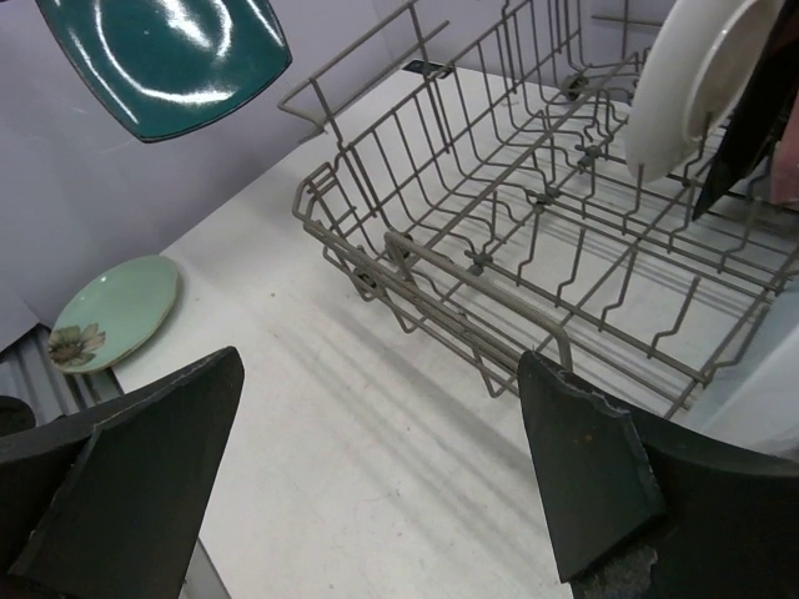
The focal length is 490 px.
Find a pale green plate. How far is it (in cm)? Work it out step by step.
Pixel: (122, 306)
Edges: (55, 365), (174, 263)
Size in the image = sqrt((174 - 55)^2 + (365 - 263)^2) = 157 px
Actual size ≈ 20.0 cm
Depth = focal length * actual size / size in the image = 490 * 20.0 / 157 = 62.4 cm
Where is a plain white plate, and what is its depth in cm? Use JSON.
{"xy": [712, 40], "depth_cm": 35.1}
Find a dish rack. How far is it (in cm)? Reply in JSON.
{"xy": [483, 211], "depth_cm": 58.8}
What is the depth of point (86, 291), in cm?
71.1
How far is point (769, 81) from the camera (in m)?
0.32
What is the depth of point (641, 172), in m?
0.41
